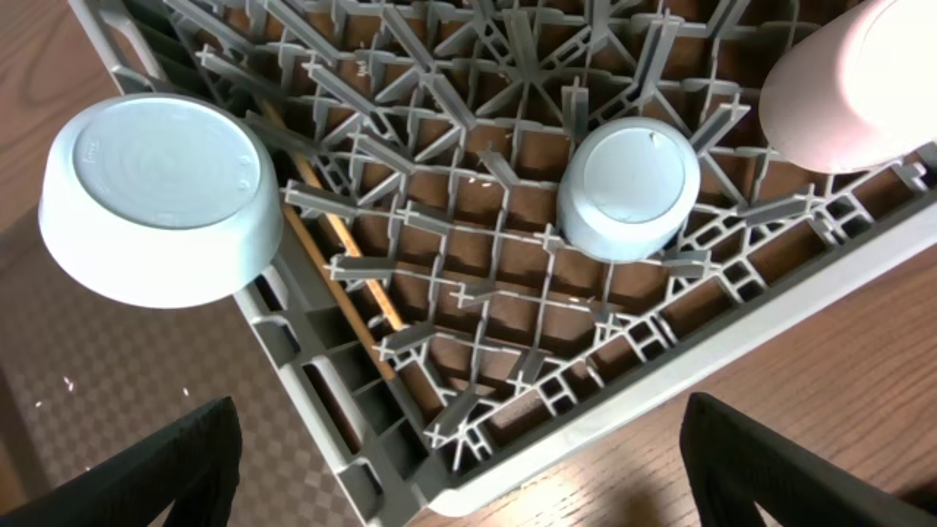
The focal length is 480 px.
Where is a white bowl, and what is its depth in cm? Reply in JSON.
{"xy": [161, 218], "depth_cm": 22.2}
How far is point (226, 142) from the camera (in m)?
0.255
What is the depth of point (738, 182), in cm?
28.9
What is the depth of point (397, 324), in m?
0.327
